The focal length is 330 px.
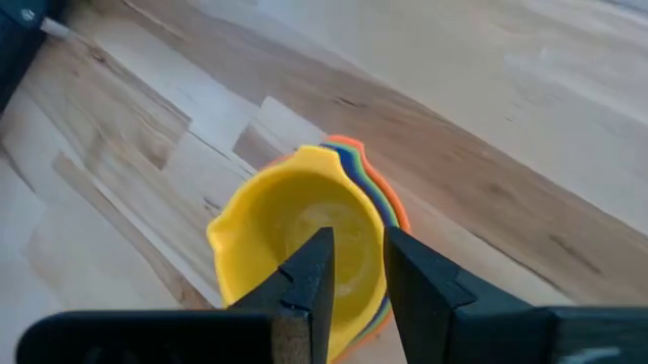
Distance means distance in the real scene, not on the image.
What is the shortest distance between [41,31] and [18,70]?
4.2 cm

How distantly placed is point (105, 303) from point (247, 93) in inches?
7.31

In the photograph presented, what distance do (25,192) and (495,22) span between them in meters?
0.38

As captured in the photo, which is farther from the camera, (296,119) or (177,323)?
(296,119)

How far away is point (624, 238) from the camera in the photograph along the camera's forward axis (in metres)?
0.15

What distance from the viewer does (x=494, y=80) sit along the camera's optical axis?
17.6 cm

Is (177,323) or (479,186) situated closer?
(177,323)

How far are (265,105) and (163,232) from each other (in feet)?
0.38

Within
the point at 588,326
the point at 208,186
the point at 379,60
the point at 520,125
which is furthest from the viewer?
the point at 208,186

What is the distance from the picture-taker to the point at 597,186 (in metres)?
0.16

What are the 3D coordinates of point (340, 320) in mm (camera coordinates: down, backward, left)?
(57, -134, -7)

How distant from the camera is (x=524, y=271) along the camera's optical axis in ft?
0.53

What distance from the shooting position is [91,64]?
27.4 centimetres

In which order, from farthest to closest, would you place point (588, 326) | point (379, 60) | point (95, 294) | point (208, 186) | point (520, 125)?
1. point (95, 294)
2. point (208, 186)
3. point (379, 60)
4. point (520, 125)
5. point (588, 326)

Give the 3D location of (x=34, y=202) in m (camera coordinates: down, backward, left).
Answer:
(0.017, -0.278, 0.242)

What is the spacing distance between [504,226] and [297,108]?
0.449ft

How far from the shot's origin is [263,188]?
0.466ft

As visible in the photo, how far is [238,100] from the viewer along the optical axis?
225 mm

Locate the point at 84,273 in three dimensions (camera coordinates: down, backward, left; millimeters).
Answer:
(70, -252, 183)

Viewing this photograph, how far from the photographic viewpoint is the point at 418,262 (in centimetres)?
7.7

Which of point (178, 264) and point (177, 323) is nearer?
point (177, 323)

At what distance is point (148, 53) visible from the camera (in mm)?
256

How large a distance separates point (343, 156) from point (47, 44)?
317mm
